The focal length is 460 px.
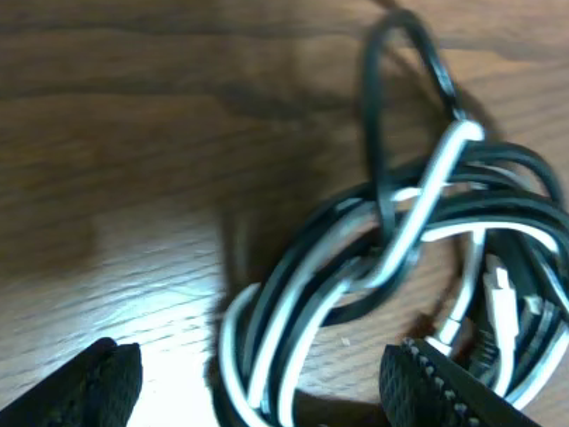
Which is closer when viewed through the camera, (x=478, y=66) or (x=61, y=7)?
(x=61, y=7)

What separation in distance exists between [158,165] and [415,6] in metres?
0.089

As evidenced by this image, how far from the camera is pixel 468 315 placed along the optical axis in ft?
0.517

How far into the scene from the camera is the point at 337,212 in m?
0.111

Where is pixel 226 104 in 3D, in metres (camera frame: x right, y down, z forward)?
(-0.016, -0.029, 0.121)

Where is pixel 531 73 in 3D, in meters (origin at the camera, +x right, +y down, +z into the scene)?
(0.084, -0.047, 0.157)

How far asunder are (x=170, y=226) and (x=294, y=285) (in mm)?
37

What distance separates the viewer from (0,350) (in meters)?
0.111

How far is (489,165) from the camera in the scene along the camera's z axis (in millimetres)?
138

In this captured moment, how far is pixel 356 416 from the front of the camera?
0.155m

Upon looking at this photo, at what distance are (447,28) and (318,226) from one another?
0.079 metres

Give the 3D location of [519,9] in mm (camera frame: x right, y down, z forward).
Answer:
(76, -67, 150)

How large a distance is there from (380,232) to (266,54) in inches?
2.28

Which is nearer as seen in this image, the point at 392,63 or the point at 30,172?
the point at 30,172

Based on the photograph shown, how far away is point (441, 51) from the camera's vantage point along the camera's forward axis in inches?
5.61

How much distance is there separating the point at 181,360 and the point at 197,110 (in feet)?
0.229

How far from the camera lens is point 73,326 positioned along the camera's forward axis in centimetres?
11.7

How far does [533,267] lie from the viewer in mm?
139

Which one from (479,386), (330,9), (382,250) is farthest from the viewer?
(330,9)

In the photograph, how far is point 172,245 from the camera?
0.402 ft

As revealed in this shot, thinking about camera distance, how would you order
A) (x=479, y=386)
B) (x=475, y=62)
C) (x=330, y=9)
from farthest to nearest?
(x=475, y=62) → (x=330, y=9) → (x=479, y=386)

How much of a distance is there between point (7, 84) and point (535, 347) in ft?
0.551
